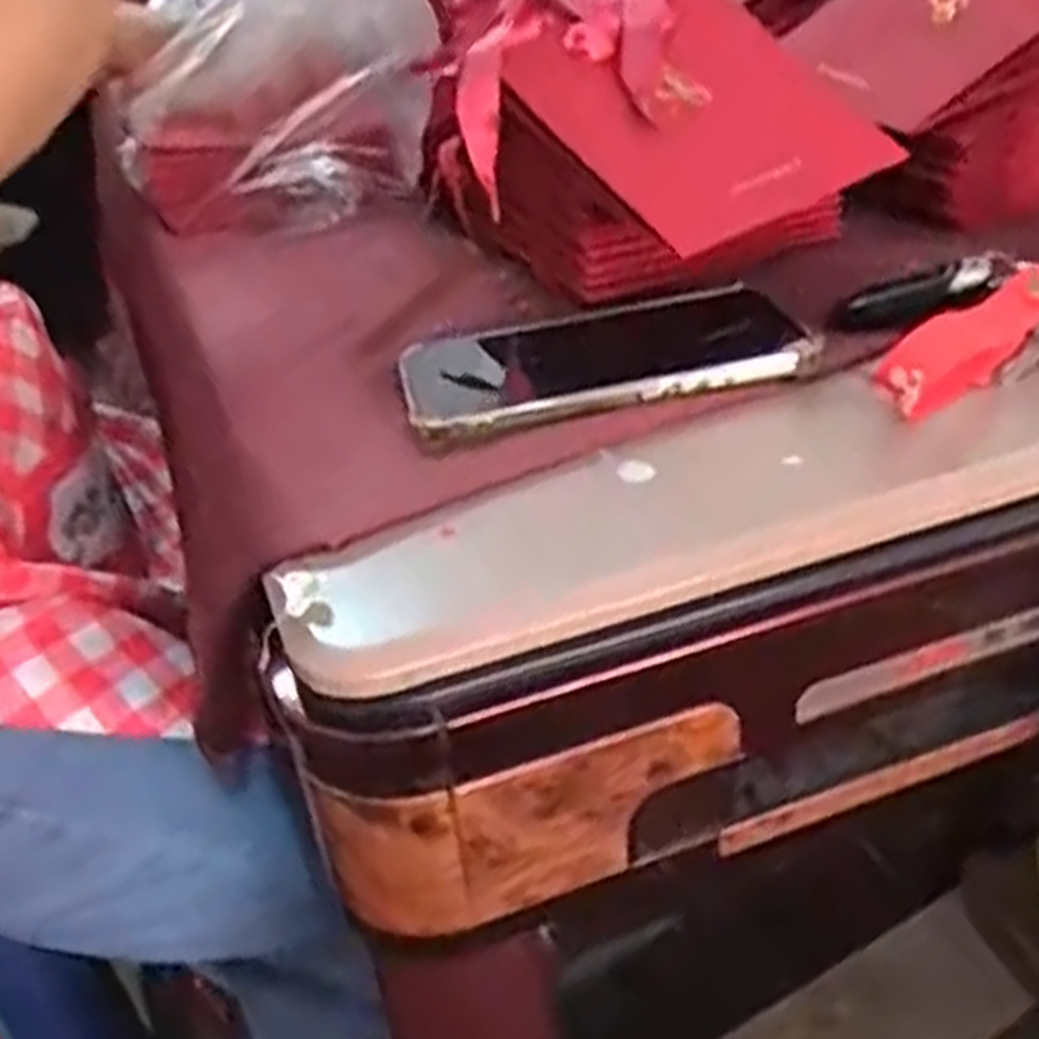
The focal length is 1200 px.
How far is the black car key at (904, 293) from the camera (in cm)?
50.2
